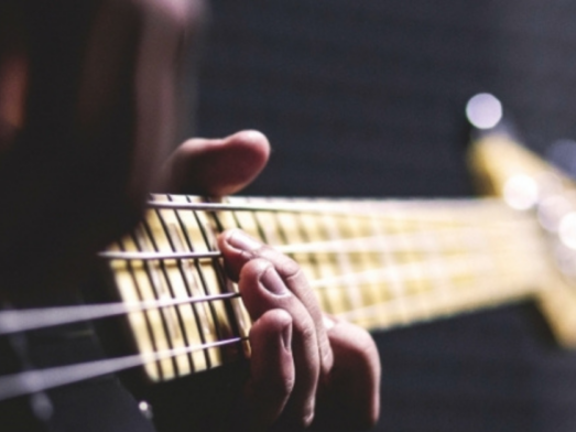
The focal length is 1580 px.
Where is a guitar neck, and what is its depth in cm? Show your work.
Position in the image: (333, 260)
Opposite edges: (116, 283), (542, 246)
Size in pixels = √((542 − 116)² + (283 − 246)²) = 428 px
True size ≈ 18.0 cm
Depth = focal length × true size ÷ size in pixels = 1580 × 18.0 ÷ 428 = 66.4 cm
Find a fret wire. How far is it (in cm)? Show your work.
Position in the image: (185, 287)
Opposite edges: (169, 194), (194, 370)
Size in pixels = √((194 − 169)² + (370 − 194)²) = 178 px
True size ≈ 6.2 cm
Depth = focal length × true size ÷ size in pixels = 1580 × 6.2 ÷ 178 = 55.0 cm
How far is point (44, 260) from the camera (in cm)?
44.1
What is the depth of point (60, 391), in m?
0.489
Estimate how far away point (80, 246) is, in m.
0.442
